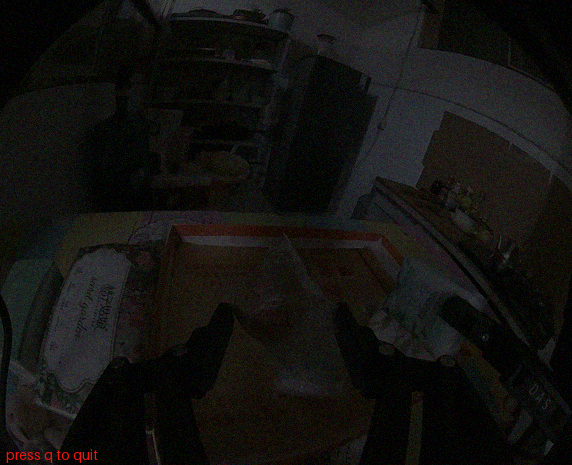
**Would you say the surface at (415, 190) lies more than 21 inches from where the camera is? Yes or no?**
yes

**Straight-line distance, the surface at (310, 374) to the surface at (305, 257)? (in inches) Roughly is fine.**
~6 inches

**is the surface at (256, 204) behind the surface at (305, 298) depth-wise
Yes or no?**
yes

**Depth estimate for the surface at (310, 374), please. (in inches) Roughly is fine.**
~5 inches

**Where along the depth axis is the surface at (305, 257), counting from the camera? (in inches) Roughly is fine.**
~11 inches

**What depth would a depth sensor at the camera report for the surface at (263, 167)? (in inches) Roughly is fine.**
~84 inches

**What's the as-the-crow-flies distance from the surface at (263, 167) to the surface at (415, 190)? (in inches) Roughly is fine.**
~61 inches

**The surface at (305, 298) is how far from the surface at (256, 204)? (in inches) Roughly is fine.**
~36 inches

